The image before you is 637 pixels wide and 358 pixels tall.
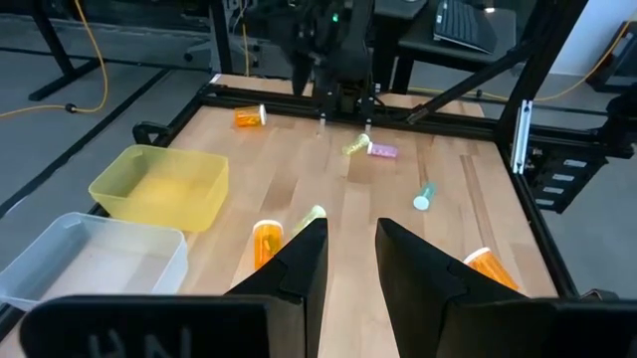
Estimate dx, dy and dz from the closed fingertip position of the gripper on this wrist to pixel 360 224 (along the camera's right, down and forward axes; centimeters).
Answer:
(5.7, 5.2, 44.1)

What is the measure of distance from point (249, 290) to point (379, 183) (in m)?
0.58

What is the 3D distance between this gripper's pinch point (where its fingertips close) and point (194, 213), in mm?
435

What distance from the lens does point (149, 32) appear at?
11.874 feet

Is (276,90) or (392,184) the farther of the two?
(276,90)

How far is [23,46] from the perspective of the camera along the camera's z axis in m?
3.20

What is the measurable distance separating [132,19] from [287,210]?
402.2 centimetres

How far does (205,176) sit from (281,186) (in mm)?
138

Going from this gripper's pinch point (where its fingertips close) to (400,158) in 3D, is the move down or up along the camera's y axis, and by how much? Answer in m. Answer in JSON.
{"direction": "up", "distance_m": 0.071}

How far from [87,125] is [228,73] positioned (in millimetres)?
1069

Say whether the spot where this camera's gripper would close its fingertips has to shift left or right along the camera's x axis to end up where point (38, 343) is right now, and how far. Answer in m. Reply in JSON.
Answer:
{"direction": "left", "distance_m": 0.042}

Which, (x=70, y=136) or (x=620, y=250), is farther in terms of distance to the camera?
(x=70, y=136)

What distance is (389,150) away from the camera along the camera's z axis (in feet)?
2.29

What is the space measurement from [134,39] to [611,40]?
15.976 ft

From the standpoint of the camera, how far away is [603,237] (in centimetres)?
173.9

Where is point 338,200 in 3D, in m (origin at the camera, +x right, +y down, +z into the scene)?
(0.032, 0.032, 0.589)

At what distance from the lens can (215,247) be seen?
50.0cm

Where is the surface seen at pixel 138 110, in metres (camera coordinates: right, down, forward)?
(-1.398, -0.552, 2.452)

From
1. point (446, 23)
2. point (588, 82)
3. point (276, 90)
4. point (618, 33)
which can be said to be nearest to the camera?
point (276, 90)

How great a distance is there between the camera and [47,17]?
2.57 meters

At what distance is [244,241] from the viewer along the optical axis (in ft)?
1.68

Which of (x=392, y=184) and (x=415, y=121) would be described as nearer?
(x=392, y=184)

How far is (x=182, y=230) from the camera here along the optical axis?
0.52 meters

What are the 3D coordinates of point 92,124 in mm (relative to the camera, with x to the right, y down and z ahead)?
(-1644, -417, 2289)

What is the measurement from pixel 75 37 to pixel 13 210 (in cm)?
269.3

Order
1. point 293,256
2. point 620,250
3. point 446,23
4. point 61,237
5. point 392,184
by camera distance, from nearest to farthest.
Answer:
1. point 293,256
2. point 61,237
3. point 392,184
4. point 446,23
5. point 620,250

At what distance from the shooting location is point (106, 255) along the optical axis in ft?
1.56
